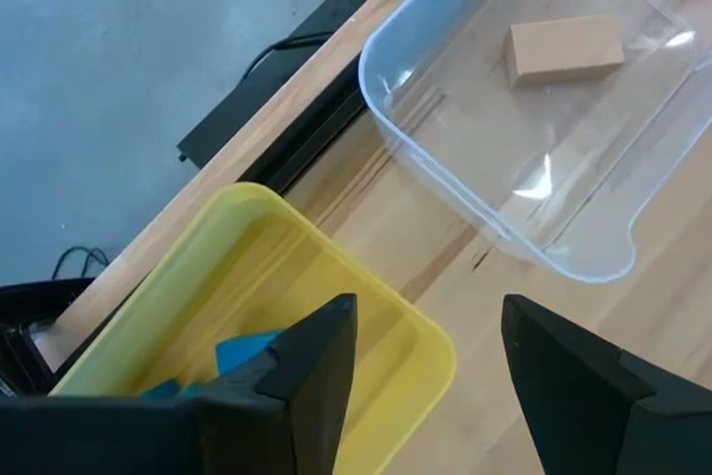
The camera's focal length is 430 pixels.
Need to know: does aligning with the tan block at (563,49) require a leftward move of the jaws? no
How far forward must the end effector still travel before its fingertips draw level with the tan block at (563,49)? 0.157 m
